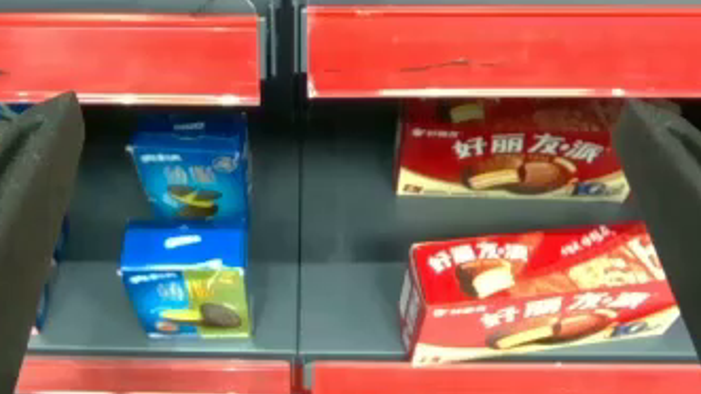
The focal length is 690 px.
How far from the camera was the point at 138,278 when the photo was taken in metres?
0.494

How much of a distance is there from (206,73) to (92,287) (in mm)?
368

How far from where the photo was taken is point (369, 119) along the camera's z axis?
70.8 centimetres

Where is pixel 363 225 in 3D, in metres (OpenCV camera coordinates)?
(0.012, 0.025, 0.647)

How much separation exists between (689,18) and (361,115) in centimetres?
45.2

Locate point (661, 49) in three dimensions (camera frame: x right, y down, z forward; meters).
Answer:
(0.127, -0.060, 0.289)

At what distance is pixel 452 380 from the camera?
0.600 metres

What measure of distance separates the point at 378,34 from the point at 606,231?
333mm

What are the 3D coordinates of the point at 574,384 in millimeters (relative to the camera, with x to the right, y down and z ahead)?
(187, 155, 610)

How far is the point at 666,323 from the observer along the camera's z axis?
59.1 centimetres

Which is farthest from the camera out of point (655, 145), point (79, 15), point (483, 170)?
point (483, 170)

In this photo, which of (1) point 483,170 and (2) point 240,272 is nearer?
(2) point 240,272

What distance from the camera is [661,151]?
0.112 m

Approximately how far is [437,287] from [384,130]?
23.1cm

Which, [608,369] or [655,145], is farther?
[608,369]

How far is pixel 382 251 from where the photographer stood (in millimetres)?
634

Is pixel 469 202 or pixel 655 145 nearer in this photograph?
pixel 655 145

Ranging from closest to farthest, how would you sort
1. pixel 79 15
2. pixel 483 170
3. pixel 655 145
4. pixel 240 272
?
pixel 655 145 → pixel 79 15 → pixel 240 272 → pixel 483 170

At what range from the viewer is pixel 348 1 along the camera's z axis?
281 millimetres

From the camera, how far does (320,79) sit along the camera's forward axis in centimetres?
28.8

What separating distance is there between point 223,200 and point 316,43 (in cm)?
32.5

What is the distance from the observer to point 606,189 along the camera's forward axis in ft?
2.182

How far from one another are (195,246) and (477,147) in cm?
27.1
